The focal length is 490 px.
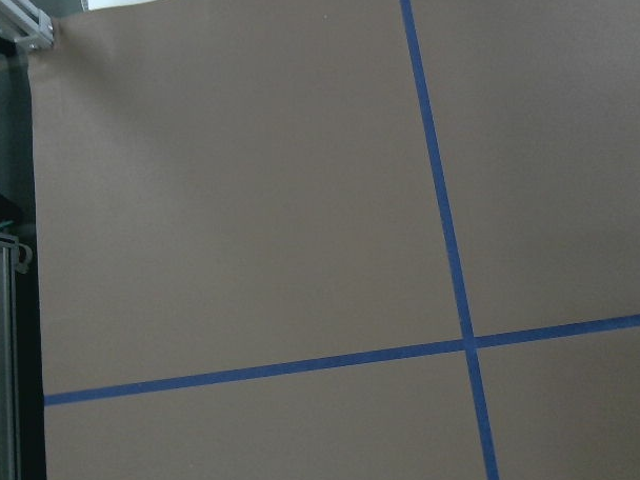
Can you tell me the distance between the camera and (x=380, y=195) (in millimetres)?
456

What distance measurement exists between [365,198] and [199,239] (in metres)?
0.161

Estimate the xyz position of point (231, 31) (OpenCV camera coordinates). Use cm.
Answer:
(-8.9, -20.9, 49.1)

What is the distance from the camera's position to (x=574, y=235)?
0.438 m

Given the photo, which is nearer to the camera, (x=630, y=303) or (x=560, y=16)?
(x=630, y=303)

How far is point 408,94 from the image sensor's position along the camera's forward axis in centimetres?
46.8

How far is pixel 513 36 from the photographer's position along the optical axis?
468 mm

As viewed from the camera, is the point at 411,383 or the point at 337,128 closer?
the point at 411,383

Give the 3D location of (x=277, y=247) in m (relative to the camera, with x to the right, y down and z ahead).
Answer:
(-0.040, 0.007, 0.456)

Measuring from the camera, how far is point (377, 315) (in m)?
0.441

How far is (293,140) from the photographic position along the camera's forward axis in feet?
1.542

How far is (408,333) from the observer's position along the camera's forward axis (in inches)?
17.19

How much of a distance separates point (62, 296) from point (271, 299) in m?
0.199

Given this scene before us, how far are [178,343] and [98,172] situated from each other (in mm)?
186

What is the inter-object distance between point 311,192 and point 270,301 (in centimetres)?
10.9

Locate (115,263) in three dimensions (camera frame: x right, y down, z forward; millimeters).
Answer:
(-194, 22, 464)

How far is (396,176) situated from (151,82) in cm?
26.1

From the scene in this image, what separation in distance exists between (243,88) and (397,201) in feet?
0.614

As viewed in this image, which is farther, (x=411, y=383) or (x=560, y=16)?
(x=560, y=16)

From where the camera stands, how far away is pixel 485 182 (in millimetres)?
451

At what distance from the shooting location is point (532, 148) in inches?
17.80
